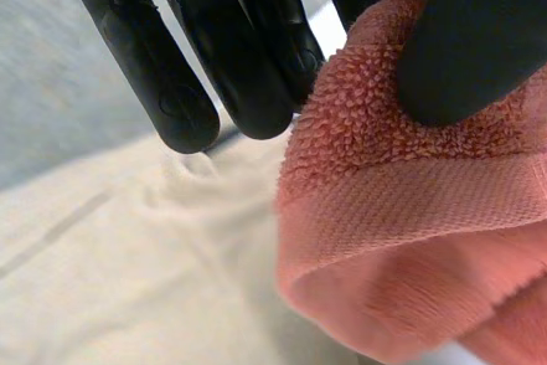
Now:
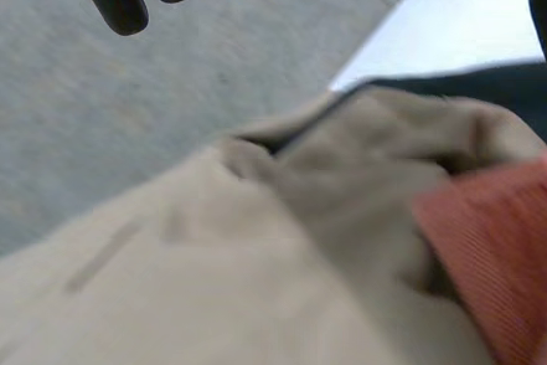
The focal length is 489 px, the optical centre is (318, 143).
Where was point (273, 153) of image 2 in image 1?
[203, 153]
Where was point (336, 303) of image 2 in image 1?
[248, 244]
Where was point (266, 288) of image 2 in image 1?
[209, 235]
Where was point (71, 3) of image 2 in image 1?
out of view
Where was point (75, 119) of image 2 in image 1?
[1, 90]
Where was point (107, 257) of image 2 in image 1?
[87, 212]
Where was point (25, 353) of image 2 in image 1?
[20, 272]
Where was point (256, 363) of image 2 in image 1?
[203, 271]
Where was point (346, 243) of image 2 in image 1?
[255, 215]
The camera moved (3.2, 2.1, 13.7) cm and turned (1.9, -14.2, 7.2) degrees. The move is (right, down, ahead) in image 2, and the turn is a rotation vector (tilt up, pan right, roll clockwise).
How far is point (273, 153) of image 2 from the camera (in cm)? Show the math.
Match in image 1: (203, 153)
Lens distortion: small
Corrected for the turn = (203, 153) rotated by (-1.9, 14.2, -7.2) degrees = (329, 175)
Parallax in x = 329 - 273 = 56 px
Pixels from centre = 329 - 318 = 11 px
Depth = (focal length * move right - pixels from centre * move ahead) / parallax = (489 * 3.2 - 11 * 13.7) / 56 = (1564.8 - 150.7) / 56 = 1414.1 / 56 = 25.3 cm
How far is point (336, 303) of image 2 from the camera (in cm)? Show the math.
Match in image 1: (248, 244)
Lens distortion: small
Corrected for the turn = (248, 244) rotated by (-1.9, 14.2, -7.2) degrees = (384, 261)
Parallax in x = 384 - 336 = 48 px
Pixels from centre = 384 - 318 = 66 px
Depth = (focal length * move right - pixels from centre * move ahead) / parallax = (489 * 3.2 - 66 * 13.7) / 48 = (1564.8 - 904.2) / 48 = 660.6 / 48 = 13.8 cm
